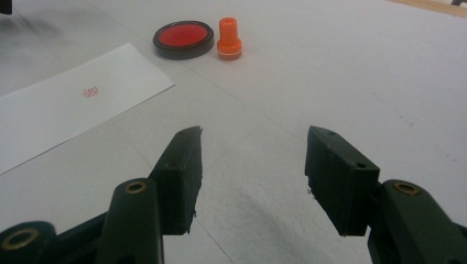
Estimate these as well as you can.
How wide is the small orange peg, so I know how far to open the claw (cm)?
1.9 cm
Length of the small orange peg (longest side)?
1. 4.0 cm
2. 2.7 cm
1.
